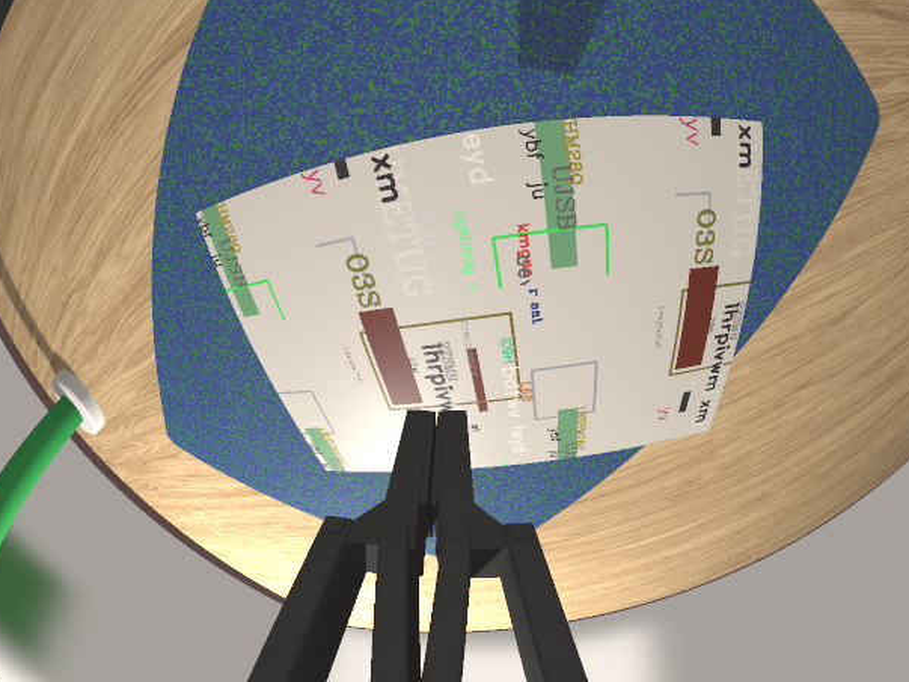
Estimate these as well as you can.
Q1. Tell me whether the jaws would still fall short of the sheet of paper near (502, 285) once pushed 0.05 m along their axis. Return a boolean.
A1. true

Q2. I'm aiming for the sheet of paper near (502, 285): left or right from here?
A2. Right for the sheet of paper near (502, 285).

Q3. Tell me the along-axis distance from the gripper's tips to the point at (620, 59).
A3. I'd say 6.9 cm.

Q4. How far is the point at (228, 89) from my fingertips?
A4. roughly 18.1 cm

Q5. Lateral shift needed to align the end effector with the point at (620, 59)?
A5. Roughly 7.3 cm to the right.

